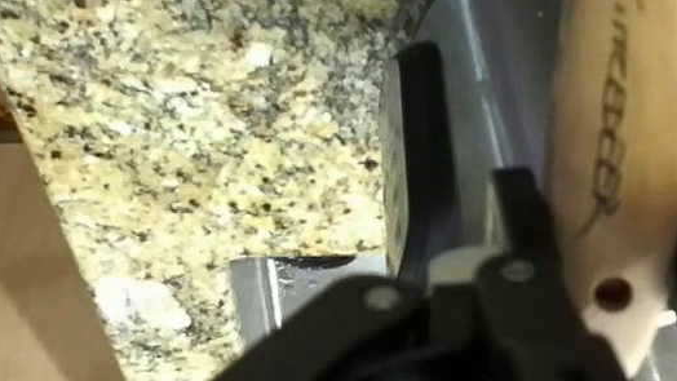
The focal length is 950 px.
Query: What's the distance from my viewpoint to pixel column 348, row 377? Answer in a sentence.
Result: It's 4.2 inches away.
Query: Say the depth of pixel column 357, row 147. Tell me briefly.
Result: Roughly 21.4 inches from the viewpoint.
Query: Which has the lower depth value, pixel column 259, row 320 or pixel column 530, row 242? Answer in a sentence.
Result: That would be pixel column 530, row 242.
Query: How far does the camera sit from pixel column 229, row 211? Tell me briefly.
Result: Close to 23.4 inches.
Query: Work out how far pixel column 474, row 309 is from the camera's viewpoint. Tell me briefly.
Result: Around 5.0 inches.
